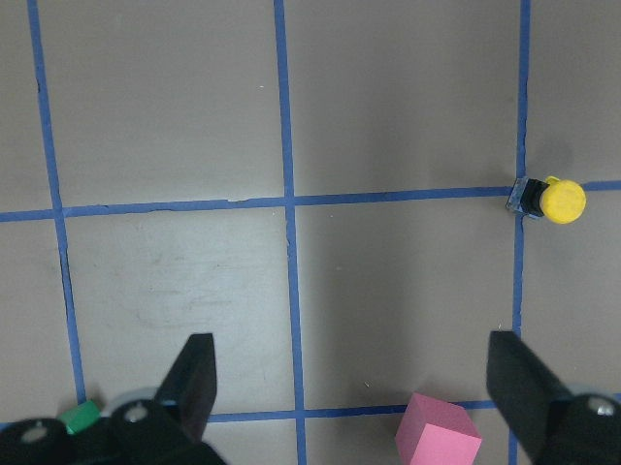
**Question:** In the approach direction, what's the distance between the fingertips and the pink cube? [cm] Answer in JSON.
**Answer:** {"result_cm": 25.0}

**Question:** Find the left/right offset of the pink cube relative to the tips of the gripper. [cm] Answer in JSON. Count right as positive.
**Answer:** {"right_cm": 10.0}

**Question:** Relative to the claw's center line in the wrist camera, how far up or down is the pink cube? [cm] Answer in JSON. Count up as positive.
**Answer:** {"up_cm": -21.8}

